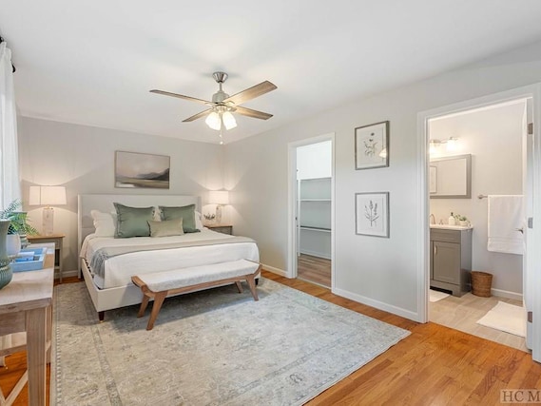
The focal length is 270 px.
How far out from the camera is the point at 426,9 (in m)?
1.77

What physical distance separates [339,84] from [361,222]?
1.55 meters

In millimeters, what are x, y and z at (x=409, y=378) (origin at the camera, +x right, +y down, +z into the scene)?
(937, 1194, 1904)

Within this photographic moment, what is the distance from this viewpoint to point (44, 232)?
12.5 ft

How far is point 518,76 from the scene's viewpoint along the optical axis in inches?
87.8

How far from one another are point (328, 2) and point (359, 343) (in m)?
2.52

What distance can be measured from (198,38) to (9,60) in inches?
58.3

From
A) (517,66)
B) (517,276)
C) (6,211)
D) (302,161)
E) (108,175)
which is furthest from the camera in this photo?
(302,161)

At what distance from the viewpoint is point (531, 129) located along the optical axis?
224 centimetres

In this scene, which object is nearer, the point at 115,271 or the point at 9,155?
the point at 9,155

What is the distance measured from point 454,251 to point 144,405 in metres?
3.67

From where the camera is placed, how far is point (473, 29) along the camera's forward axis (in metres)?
1.98

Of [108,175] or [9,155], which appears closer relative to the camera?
[9,155]

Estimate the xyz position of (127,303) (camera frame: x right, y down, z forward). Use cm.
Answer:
(-142, 100, 265)

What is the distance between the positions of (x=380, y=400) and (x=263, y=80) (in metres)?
2.73

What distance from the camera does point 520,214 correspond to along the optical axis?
10.9 ft

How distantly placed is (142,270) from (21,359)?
108cm

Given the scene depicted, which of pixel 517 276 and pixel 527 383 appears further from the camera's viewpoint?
pixel 517 276

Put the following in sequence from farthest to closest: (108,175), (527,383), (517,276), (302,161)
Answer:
(302,161) > (108,175) > (517,276) > (527,383)

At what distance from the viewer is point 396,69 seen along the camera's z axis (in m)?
2.55

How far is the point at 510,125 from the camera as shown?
3491 mm

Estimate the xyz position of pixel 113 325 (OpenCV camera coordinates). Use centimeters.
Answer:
(-148, 115, 250)

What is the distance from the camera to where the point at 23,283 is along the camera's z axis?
113cm
